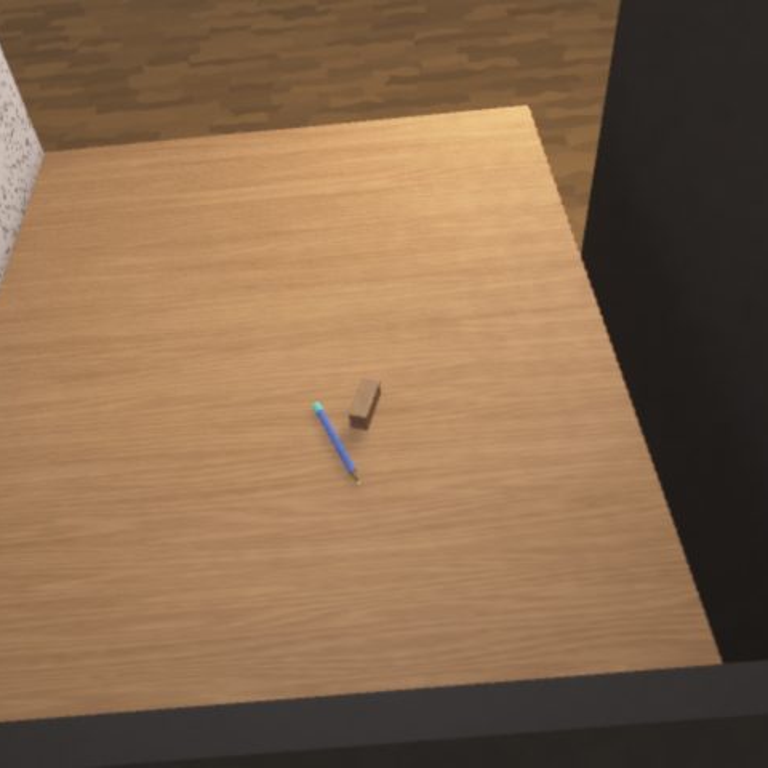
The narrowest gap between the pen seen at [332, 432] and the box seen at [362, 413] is 2.1 centimeters.
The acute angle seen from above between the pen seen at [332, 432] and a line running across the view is 65 degrees.
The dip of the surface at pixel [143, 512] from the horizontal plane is 0 degrees.
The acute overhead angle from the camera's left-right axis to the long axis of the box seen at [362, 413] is 75 degrees.
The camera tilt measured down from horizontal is 49 degrees.
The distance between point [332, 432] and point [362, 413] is 4.5 centimeters.
